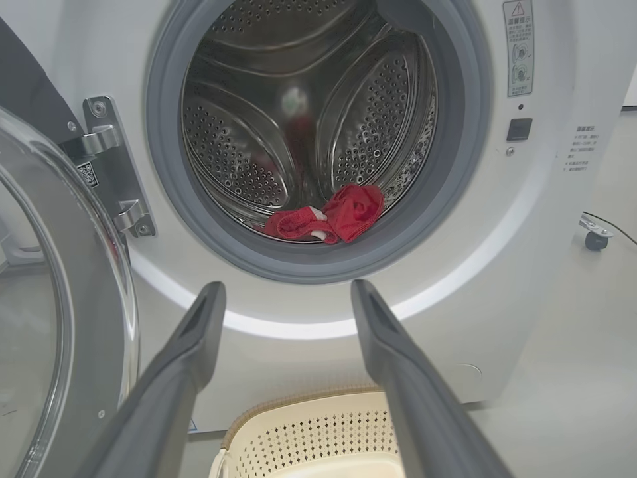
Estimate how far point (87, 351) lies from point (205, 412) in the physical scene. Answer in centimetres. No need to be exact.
30 centimeters
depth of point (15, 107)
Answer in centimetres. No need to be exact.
17 centimeters
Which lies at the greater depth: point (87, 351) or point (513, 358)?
point (513, 358)
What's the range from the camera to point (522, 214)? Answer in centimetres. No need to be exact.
35 centimeters
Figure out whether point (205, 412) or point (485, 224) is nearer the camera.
point (485, 224)
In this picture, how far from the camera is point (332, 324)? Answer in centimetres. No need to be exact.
41 centimeters
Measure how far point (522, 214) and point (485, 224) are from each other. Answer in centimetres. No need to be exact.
3 centimeters
